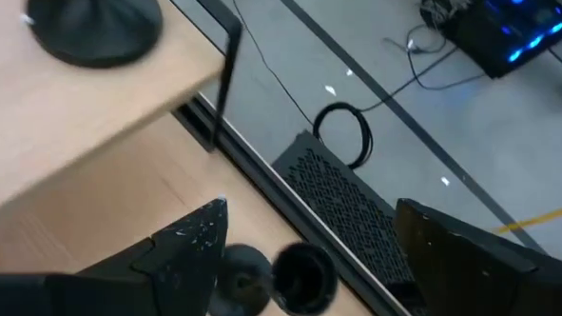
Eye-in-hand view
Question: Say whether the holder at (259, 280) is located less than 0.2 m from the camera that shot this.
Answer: no

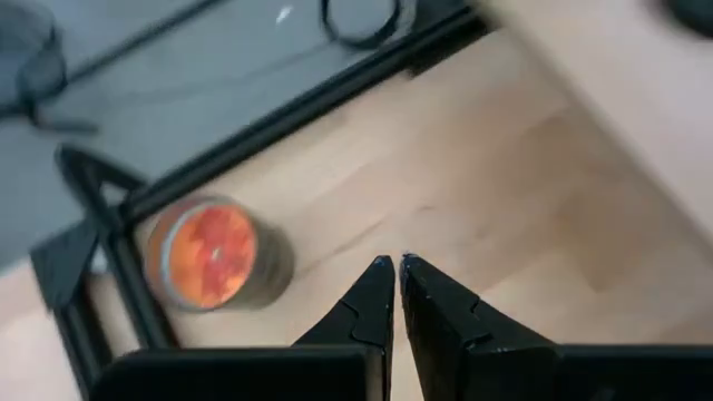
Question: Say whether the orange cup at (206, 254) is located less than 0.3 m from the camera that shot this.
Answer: yes

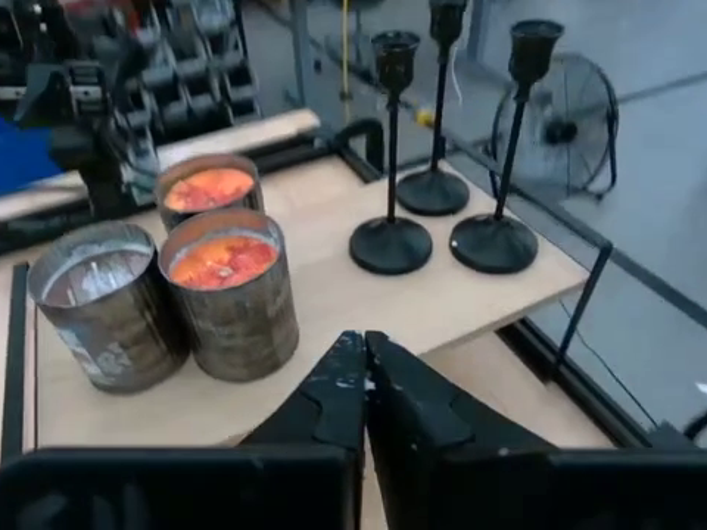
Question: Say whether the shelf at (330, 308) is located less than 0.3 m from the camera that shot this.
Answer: no

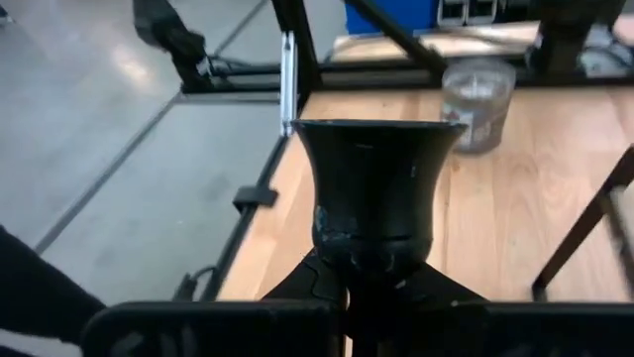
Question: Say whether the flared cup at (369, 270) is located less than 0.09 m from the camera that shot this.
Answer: yes

